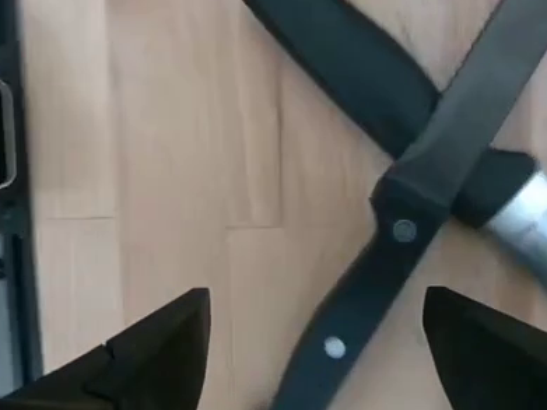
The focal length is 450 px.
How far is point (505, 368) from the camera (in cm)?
7.5
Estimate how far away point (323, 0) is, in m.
0.124
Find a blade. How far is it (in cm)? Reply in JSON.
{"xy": [432, 167], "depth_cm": 10.9}
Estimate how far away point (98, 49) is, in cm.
16.9
